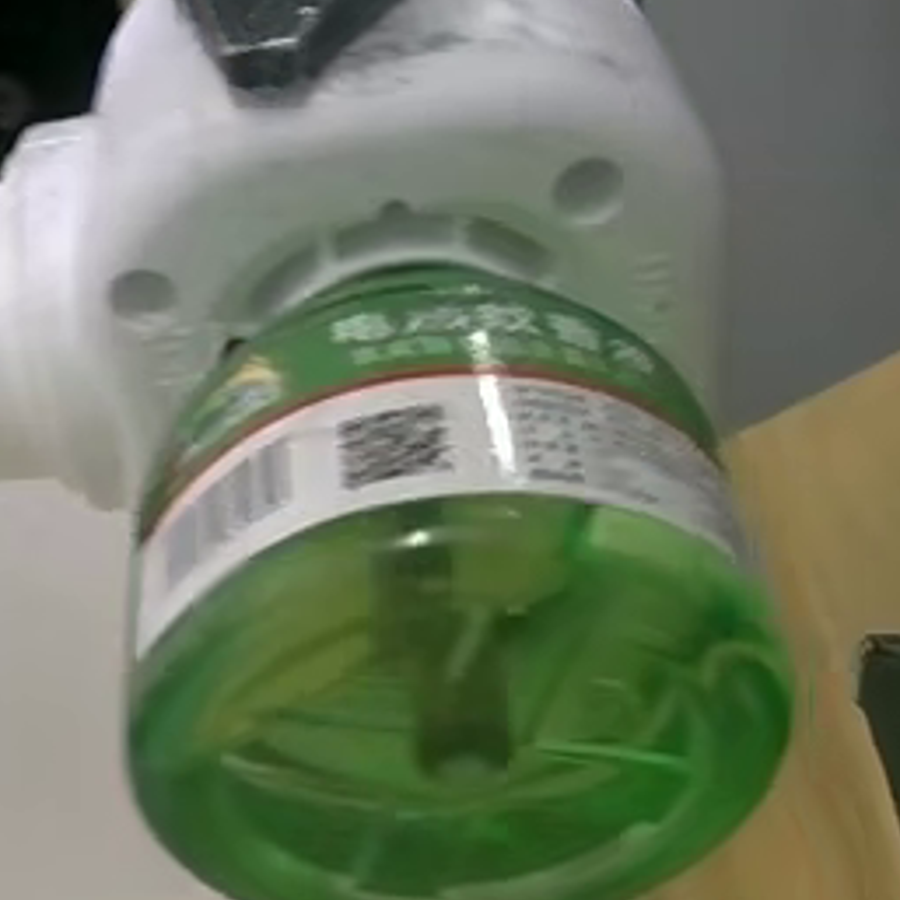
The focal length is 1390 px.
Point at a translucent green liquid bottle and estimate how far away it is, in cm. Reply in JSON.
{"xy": [379, 544], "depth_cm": 8.8}
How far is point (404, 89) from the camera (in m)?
0.106
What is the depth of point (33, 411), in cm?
12.1
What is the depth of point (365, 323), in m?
0.102
